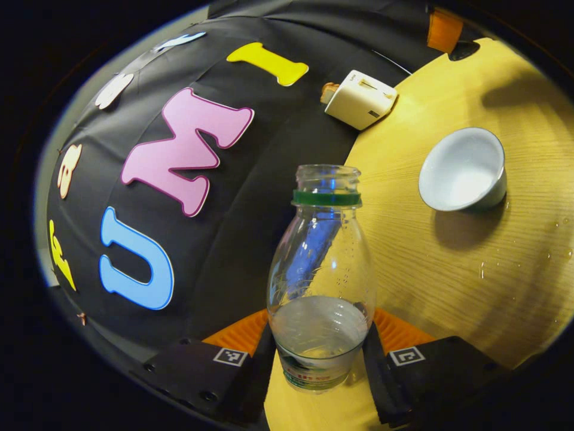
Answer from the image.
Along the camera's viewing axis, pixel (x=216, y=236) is 490 mm out.
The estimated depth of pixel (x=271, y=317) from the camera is 95 mm.
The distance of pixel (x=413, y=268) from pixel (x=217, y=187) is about 467 mm.
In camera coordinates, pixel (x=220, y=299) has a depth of 504 mm.
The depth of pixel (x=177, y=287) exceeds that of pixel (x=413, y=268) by 298 mm.
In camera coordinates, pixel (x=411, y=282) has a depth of 154 mm.
